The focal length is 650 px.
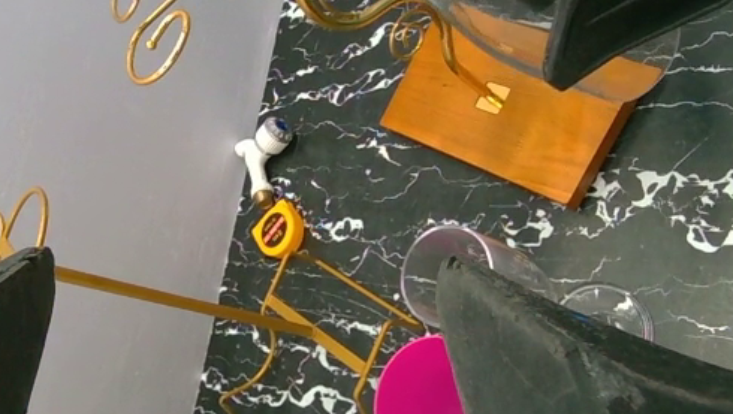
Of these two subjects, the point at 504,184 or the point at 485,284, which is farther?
the point at 504,184

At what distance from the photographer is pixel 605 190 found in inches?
20.80

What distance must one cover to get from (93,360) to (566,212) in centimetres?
48.2

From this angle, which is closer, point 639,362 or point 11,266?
point 639,362

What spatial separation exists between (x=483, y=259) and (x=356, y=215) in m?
0.34

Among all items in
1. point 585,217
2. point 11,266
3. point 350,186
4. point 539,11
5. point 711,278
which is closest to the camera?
point 11,266

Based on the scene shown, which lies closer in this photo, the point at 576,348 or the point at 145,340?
the point at 576,348

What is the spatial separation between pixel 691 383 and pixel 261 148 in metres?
0.70

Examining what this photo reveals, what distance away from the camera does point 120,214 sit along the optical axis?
67.8 cm

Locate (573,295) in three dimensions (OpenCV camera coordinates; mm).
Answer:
(152, 66, 520)

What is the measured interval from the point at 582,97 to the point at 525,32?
24.3cm

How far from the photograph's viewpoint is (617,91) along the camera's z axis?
0.35 metres

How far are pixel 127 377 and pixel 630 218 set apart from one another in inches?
20.26

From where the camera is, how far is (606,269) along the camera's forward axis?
51.2 centimetres

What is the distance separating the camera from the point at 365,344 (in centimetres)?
62.3

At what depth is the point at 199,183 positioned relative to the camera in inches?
29.90

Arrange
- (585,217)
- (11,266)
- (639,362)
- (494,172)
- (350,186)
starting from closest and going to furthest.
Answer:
(639,362) → (11,266) → (585,217) → (494,172) → (350,186)

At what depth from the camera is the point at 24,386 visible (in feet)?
0.40

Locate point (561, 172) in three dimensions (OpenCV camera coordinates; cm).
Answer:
(14.7, -2.7, 53.2)

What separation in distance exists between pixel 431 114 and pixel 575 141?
14.0 centimetres

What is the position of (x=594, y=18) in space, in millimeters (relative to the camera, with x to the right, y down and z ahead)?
(94, -80, 289)

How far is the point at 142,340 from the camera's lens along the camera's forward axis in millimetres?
697

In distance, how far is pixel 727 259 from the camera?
46.9 cm
